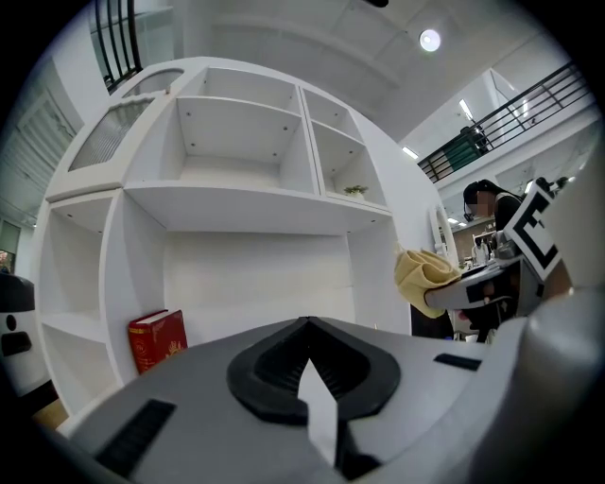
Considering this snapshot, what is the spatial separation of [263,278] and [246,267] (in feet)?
0.220

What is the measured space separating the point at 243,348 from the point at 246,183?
55.7 centimetres

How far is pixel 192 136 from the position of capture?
1.122 feet

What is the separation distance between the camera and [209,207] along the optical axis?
272 millimetres

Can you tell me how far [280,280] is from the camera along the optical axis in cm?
48.9

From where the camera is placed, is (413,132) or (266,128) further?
(413,132)

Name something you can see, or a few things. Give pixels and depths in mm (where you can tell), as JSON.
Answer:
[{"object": "small plant", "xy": [355, 190], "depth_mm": 417}, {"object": "crumpled yellow cloth", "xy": [425, 275], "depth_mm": 150}, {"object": "red book", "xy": [156, 338]}]

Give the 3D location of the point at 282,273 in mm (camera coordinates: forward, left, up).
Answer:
(497, 83, -106)

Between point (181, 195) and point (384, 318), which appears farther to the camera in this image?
point (384, 318)

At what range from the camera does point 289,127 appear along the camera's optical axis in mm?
400

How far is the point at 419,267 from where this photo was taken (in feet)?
0.513

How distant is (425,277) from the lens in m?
0.149

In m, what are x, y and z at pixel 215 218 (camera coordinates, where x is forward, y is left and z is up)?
(0.328, 0.232, 0.065)

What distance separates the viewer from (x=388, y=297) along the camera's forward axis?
17.44 inches

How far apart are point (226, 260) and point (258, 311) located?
199 millimetres

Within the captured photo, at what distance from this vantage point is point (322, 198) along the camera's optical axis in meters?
0.314

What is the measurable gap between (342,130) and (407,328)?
905mm

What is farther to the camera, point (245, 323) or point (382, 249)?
point (382, 249)
